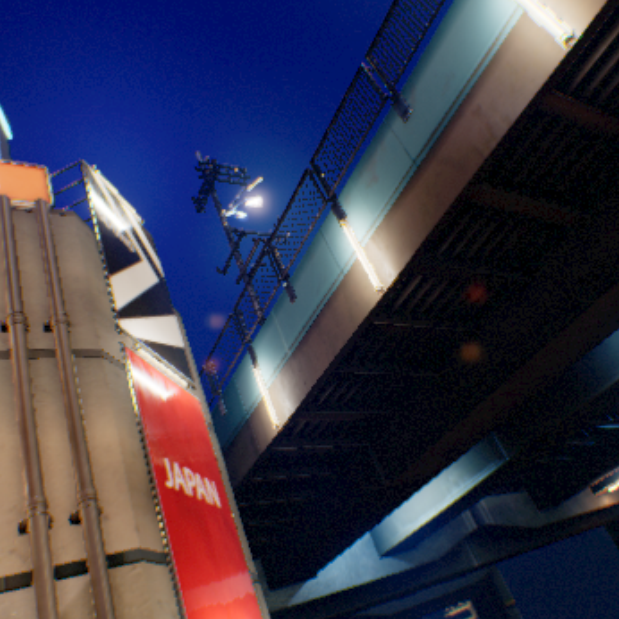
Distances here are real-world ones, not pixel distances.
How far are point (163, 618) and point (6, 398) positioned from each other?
3.37 meters

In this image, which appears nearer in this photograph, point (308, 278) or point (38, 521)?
point (38, 521)

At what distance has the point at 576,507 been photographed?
31894 millimetres

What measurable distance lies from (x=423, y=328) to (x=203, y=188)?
1059 cm

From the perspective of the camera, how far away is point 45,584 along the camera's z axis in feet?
19.1

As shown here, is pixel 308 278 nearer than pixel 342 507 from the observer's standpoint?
Yes

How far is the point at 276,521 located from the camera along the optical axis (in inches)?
766

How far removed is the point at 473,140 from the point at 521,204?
1.68m

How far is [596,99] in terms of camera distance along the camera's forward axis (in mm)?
9154

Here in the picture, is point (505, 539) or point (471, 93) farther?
point (505, 539)

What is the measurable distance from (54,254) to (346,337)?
5.74 m

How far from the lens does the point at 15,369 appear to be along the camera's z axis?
733cm

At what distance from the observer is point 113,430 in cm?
768

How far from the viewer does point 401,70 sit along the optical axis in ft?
34.1

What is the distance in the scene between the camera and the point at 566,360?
13071 mm

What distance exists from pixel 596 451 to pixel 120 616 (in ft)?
89.4

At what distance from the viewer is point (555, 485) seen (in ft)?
96.8

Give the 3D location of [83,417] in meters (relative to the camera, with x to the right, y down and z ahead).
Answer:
(-2.83, 1.38, 7.24)

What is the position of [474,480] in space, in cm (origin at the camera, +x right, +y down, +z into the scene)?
(596, 615, 2003)

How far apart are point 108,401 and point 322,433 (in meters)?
8.94

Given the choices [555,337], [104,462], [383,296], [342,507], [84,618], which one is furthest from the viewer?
[342,507]

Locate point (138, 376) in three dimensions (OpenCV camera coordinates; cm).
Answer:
(-267, 108, 907)

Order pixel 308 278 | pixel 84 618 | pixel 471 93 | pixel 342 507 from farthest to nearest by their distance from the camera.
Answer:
pixel 342 507 → pixel 308 278 → pixel 471 93 → pixel 84 618
